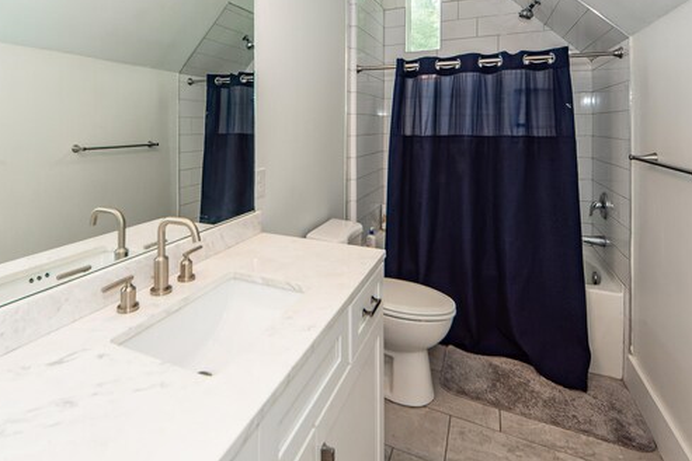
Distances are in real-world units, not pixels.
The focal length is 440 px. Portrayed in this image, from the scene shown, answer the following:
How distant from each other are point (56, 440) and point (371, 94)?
2.77m

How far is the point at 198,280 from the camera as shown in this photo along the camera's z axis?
45.7 inches

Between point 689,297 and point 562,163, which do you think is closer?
point 689,297

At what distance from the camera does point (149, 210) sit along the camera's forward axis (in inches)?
46.5

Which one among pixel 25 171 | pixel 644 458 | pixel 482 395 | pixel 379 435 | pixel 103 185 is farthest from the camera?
pixel 482 395

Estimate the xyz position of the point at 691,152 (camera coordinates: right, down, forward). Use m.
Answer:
(1.13, -0.26, 1.54)

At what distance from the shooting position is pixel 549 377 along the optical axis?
233 cm

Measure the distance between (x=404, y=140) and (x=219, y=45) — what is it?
54.5 inches

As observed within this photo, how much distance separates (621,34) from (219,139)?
6.20ft

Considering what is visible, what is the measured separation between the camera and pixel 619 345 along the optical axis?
7.63 ft

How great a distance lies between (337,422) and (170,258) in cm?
61

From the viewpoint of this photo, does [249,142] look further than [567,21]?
No

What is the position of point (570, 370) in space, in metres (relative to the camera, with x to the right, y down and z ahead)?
(1.09, 0.68, 2.29)

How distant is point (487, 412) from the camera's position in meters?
2.09

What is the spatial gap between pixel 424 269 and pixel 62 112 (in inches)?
82.2

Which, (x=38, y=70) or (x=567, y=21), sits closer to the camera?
(x=38, y=70)

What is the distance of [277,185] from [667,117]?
59.6 inches

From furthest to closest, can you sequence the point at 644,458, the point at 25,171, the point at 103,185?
the point at 644,458 → the point at 103,185 → the point at 25,171

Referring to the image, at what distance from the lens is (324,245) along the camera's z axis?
148cm

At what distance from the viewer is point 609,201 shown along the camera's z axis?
253 cm

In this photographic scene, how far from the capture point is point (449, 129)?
8.21 ft

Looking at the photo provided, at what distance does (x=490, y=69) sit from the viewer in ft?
7.79

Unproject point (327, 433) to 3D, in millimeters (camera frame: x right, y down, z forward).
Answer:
(-45, 457, 1018)
